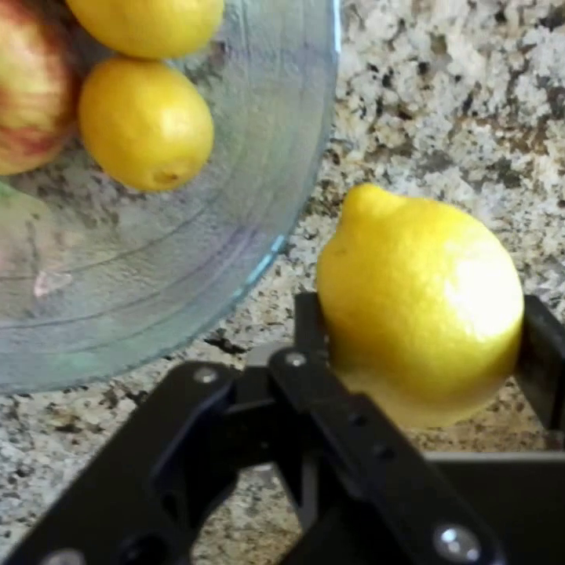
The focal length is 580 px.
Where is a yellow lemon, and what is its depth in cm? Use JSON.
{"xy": [413, 266], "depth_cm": 14.5}
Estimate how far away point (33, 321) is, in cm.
29.4
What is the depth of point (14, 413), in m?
0.392
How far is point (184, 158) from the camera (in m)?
0.251
